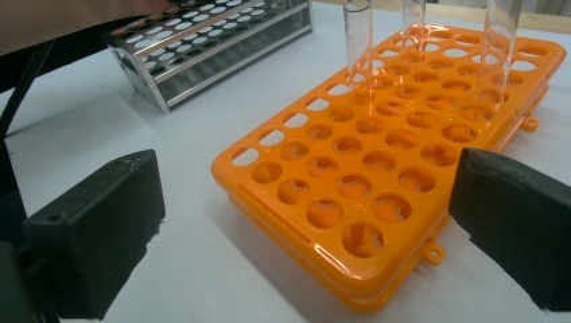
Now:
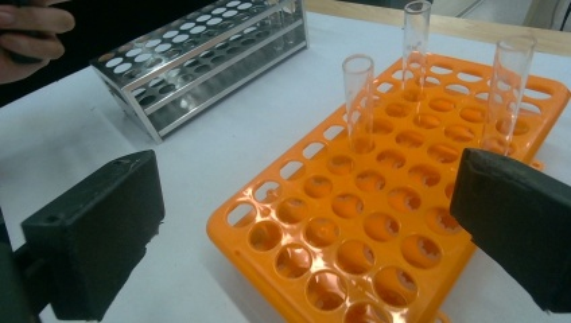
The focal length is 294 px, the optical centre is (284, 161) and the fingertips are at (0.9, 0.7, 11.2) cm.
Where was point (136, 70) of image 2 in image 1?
[148, 40]
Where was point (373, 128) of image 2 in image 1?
[374, 84]
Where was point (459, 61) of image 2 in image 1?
[457, 29]
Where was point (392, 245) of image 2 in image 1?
[389, 174]
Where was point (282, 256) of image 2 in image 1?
[283, 187]
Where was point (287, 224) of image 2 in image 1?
[289, 162]
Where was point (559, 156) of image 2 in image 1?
[556, 118]
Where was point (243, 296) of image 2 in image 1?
[243, 239]
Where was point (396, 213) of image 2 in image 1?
[394, 150]
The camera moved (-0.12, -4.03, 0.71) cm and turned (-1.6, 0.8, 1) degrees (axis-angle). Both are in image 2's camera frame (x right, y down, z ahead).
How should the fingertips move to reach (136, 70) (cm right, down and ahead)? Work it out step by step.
In image 1: (148, 40)
Lens distortion: small
Without the rotation = (148, 40) rotated by (1.6, -0.8, -1) degrees = (139, 32)
Disparity in y = 32 - 70 = -38 px
Pixels from centre = 32 - 161 = -129 px
Depth = (focal length * move down - pixels from centre * move ahead) / disparity = (294 * (-4.03) - (-129) * 0.71) / (-38) = (-1184.82 - (-91.59)) / (-38) = -1093.23 / (-38) = 28.8 cm
Right of the camera ~ -14.7 cm
Down from the camera ~ -8.9 cm
From the fingertips = (right, down, depth) - fingertips = (-14.7, -8.9, 28.8) - (0.9, 0.7, 11.2) = (-15.6, -9.6, 17.6) cm
If I closed now, would that point be between the fingertips? no
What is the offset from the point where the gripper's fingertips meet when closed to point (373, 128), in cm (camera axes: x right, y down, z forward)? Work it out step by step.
In image 1: (374, 84)
Lens distortion: small
Without the rotation = (374, 84) rotated by (1.6, -0.8, -1) degrees = (369, 74)
Disparity in y = 74 - 128 = -54 px
Pixels from centre = 74 - 161 = -87 px
Depth = (focal length * move down - pixels from centre * move ahead) / disparity = (294 * (-4.03) - (-87) * 0.71) / (-54) = (-1184.82 - (-61.77)) / (-54) = -1123.05 / (-54) = 20.8 cm
Right of the camera = (x - centre x) * depth / focal length = (373 - 284) * 20.8 / 294 = 6.3 cm
Down from the camera = (y - centre y) * depth / focal length = (128 - 161) * 20.8 / 294 = -2.3 cm
From the fingertips = (right, down, depth) - fingertips = (6.3, -2.3, 20.8) - (0.9, 0.7, 11.2) = (5.4, -3.0, 9.6) cm
If I closed now, would that point be between the fingertips? no
